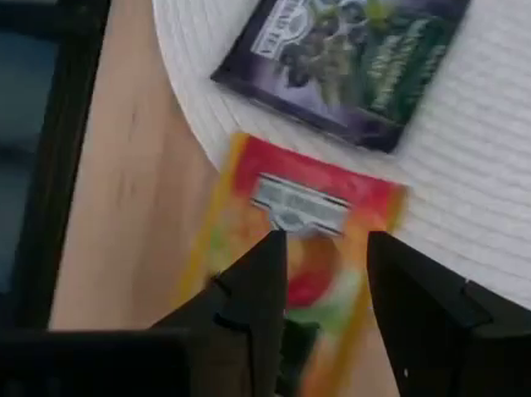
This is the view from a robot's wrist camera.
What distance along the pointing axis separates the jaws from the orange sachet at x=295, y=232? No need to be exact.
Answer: 2 cm
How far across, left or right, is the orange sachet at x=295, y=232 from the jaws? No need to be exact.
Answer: 1 cm to the left
